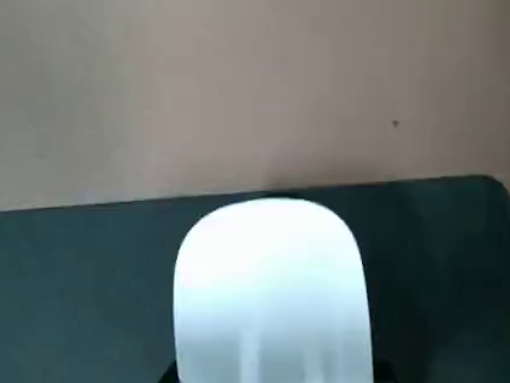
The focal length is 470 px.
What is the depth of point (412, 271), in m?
0.169
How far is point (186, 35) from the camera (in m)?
0.169
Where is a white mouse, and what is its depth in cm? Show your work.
Location: (275, 359)
Endpoints: (177, 361), (371, 343)
Size in the image = sqrt((371 - 177)^2 + (361 - 343)^2) = 195 px
Actual size ≈ 5.8 cm
Depth = focal length * actual size / size in the image = 470 * 5.8 / 195 = 14.0 cm
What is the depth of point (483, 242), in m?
0.166
